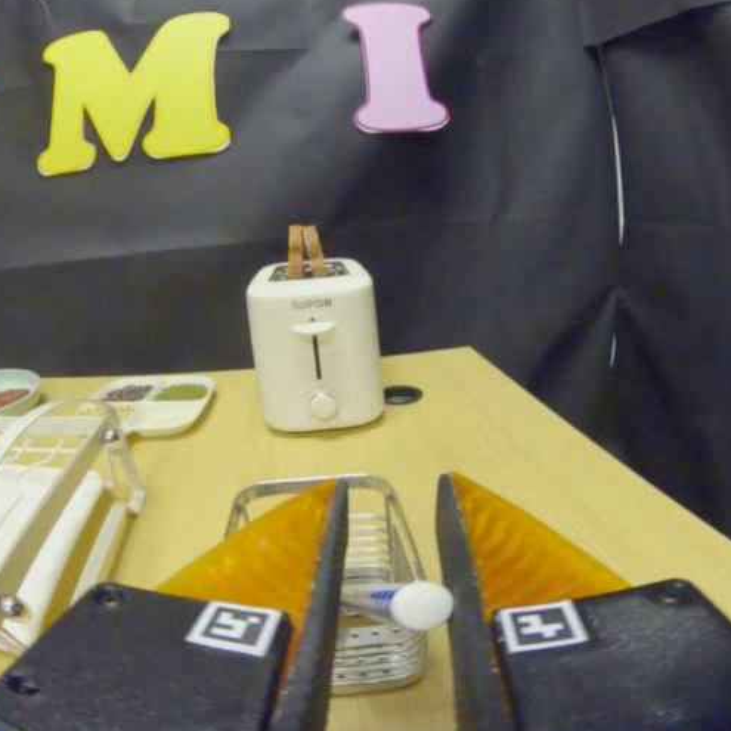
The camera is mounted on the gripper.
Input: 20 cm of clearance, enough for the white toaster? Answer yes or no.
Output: Yes.
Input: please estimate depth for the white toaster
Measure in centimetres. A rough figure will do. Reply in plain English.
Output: Looks like 43 cm.
